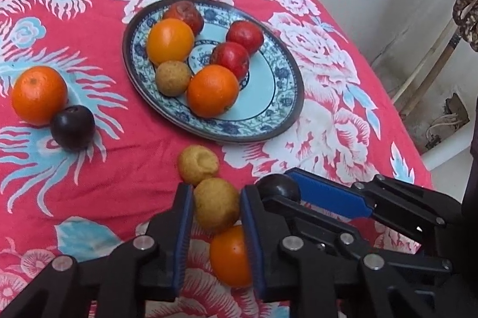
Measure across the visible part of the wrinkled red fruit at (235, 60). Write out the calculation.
True size ≈ 2.9 cm
Edge pixels: (215, 47), (248, 69)
Size in pixels = √((248 − 215)² + (69 − 47)²) = 40 px
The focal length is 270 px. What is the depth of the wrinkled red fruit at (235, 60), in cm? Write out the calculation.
Distance from the camera = focal length × true size ÷ size in pixels = 270 × 2.9 ÷ 40 = 19.6 cm
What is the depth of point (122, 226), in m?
0.129
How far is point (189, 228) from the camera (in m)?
0.101
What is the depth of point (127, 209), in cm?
13.5
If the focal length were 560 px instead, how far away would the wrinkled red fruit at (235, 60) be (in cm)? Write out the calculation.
Distance from the camera = focal length × true size ÷ size in pixels = 560 × 2.9 ÷ 40 = 40.6 cm
